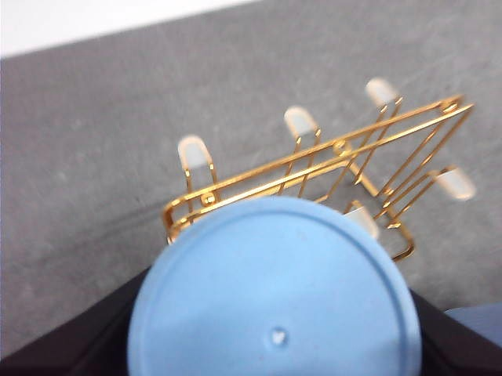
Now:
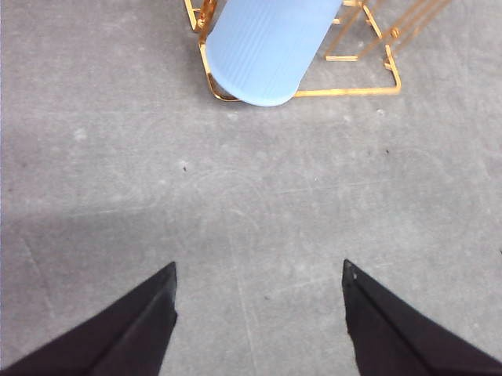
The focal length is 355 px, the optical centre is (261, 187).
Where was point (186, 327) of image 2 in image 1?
out of view
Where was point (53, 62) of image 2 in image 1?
out of view
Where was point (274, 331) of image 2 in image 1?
out of view
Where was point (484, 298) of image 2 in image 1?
out of view
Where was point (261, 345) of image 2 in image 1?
out of view
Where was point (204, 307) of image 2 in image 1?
out of view
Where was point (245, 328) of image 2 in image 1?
out of view
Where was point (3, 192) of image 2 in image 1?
out of view
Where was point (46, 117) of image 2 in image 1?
out of view
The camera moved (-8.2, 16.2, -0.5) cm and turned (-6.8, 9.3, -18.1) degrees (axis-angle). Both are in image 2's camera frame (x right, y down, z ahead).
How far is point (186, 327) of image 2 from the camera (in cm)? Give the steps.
Same point in image 1: out of view, so can't triangulate
Estimated depth ≈ 25.2 cm
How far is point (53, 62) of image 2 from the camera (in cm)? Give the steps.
Same point in image 1: out of view, so can't triangulate
Estimated depth ≈ 28.1 cm
